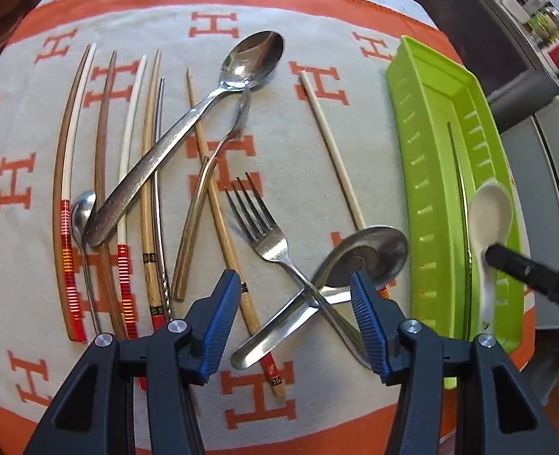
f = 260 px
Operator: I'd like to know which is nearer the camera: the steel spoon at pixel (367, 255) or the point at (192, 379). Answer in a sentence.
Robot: The point at (192, 379) sits closer.
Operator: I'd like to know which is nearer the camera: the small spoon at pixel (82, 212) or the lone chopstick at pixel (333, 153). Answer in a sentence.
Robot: The small spoon sits closer.
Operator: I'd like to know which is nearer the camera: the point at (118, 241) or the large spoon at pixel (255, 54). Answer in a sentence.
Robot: The point at (118, 241) sits closer.
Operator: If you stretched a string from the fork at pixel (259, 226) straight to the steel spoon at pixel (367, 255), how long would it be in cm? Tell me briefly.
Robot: approx 6.9 centimeters
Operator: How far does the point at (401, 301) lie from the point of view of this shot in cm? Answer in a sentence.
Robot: The point at (401, 301) sits about 17.6 centimeters away.
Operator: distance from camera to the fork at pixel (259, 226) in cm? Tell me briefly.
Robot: 16.3 centimeters, roughly.
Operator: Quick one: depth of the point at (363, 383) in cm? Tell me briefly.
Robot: 15.8 centimeters.
